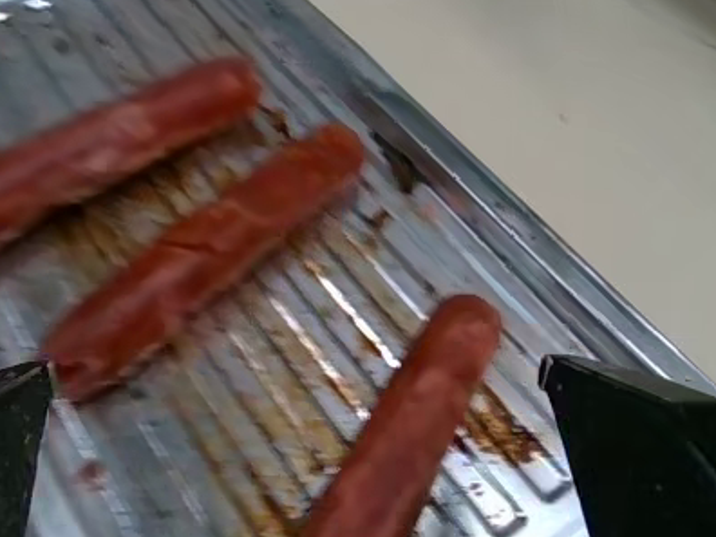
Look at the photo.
1. Please tell me the depth of the spot at (51, 268) as seen from the camera.
About 14.9 cm
2. How far off is the sausage at (364, 496) from whoever took this picture?
About 12.5 cm
3. What's the range from the camera to the spot at (113, 152)?
About 15.4 cm
4. What's the z-distance of the spot at (543, 438) from the camera?
About 14.7 cm
5. Could you work out the distance between the spot at (51, 268) and the sausage at (364, 496)?
About 8.2 cm
6. Checking: how far is the spot at (58, 234) from my camera right now?
About 15.4 cm
